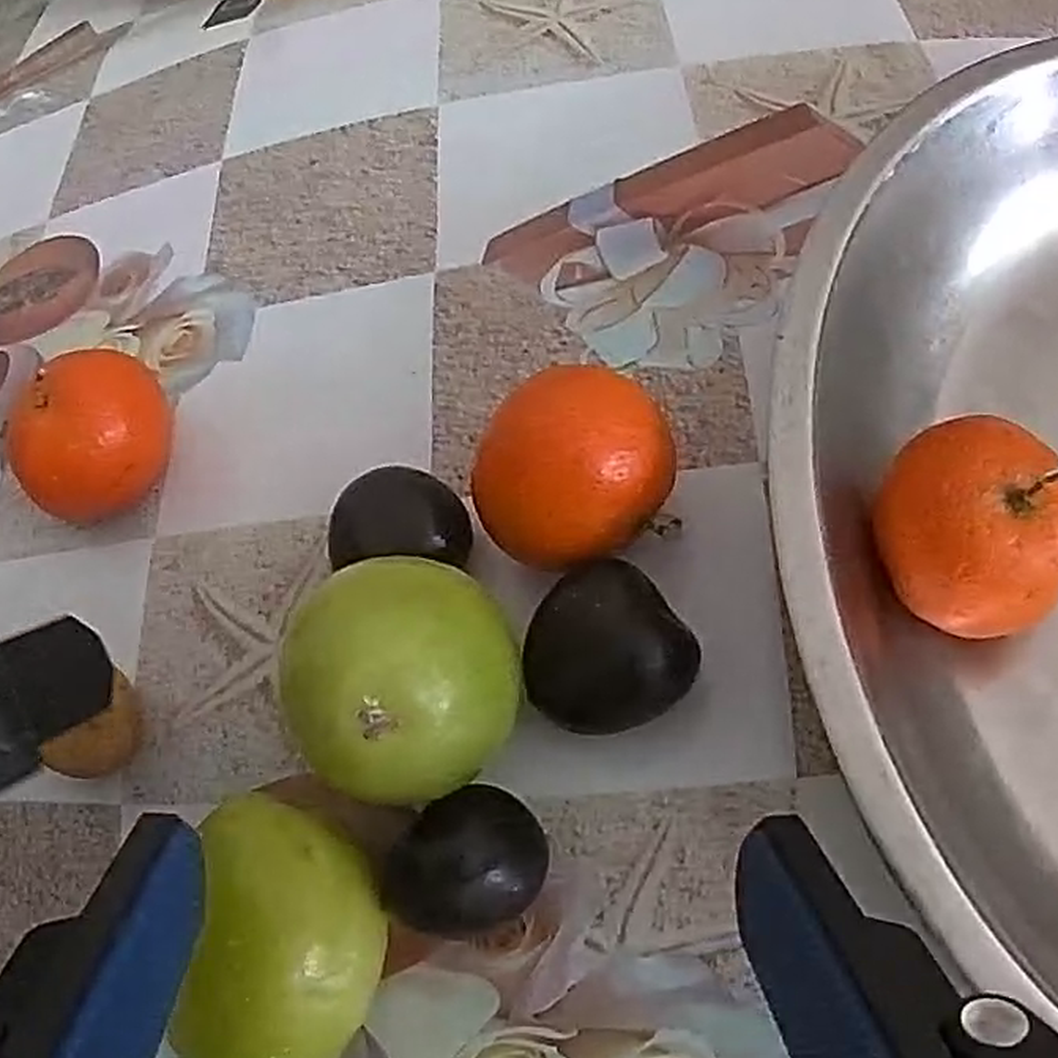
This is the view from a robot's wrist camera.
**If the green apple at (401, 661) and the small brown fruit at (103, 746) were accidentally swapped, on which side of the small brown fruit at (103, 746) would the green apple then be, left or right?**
left

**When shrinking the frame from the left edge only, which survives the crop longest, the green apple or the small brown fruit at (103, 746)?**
the green apple

